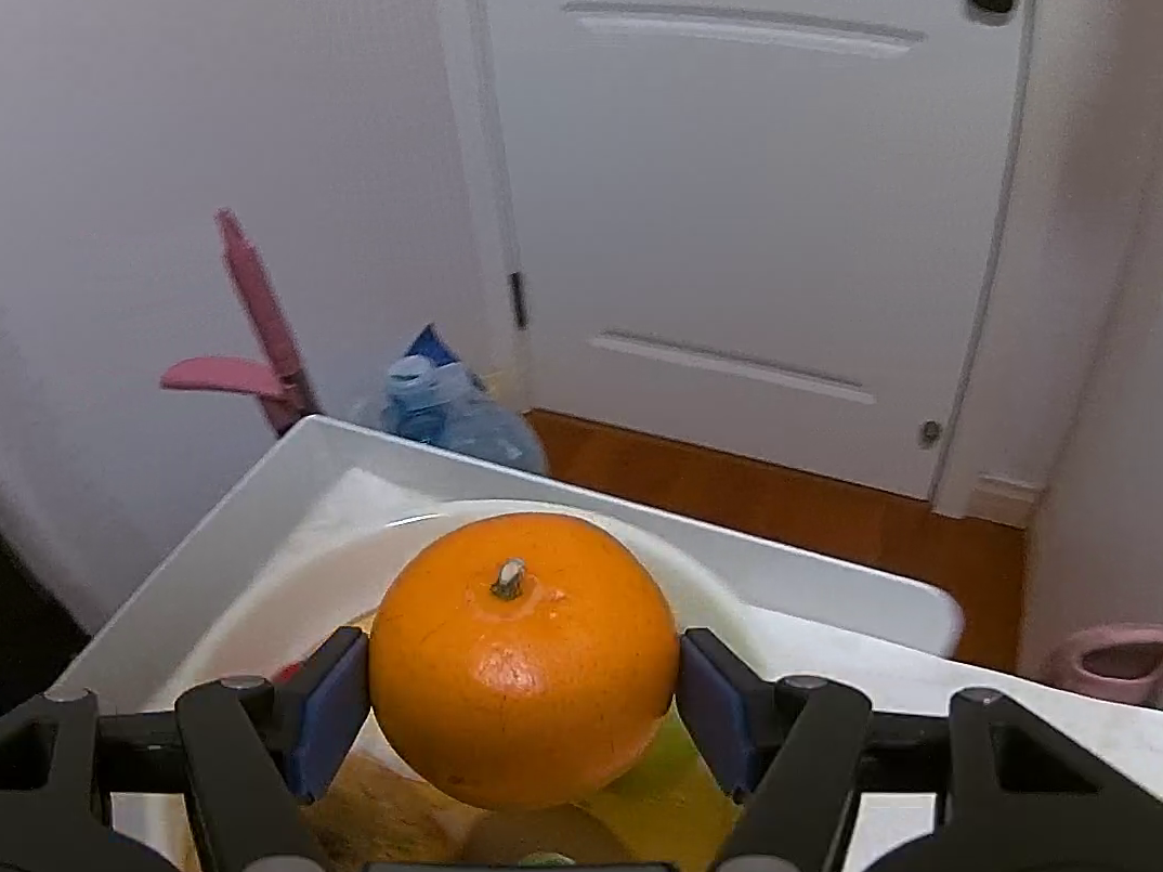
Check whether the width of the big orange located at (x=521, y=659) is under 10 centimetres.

yes

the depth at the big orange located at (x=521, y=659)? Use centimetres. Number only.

11.8

